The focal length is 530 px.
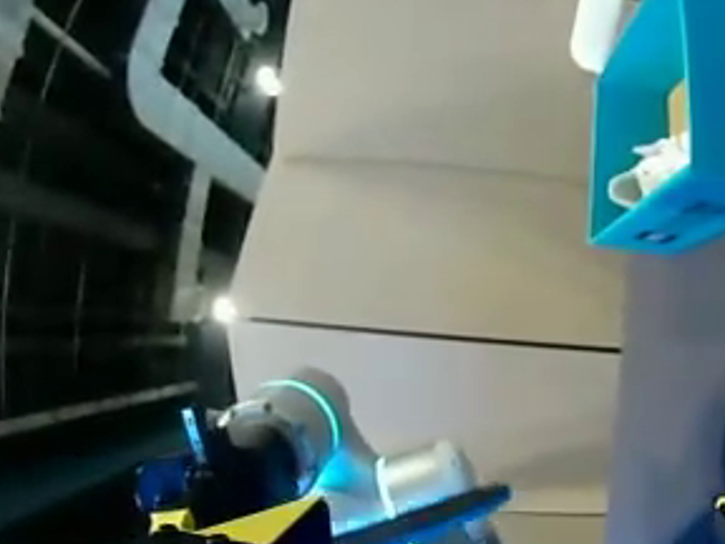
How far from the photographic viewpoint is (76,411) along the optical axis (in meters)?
5.15

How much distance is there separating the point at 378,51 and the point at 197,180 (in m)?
4.97

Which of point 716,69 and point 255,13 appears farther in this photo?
point 255,13

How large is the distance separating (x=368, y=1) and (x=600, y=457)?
1995 millimetres

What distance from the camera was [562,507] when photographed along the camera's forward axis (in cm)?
184.9

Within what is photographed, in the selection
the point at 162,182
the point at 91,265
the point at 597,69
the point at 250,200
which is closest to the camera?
the point at 597,69

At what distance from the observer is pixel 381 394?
72.35 inches

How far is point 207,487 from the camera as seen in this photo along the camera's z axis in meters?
0.33

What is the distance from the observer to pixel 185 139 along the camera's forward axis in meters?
6.17

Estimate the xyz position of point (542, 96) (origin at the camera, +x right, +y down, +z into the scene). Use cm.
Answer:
(65.5, -68.6, 188.0)

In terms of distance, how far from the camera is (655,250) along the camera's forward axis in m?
0.71

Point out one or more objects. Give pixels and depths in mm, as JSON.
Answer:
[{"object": "box", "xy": [703, 112], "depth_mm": 416}]

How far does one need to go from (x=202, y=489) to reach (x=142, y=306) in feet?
20.54

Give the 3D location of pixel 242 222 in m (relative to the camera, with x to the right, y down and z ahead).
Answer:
(-1.553, -0.627, 6.684)

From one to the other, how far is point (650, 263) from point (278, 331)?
4.305ft

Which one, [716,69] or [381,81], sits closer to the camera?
[716,69]

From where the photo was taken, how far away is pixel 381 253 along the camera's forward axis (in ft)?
6.18

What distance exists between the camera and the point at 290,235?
1.96 m
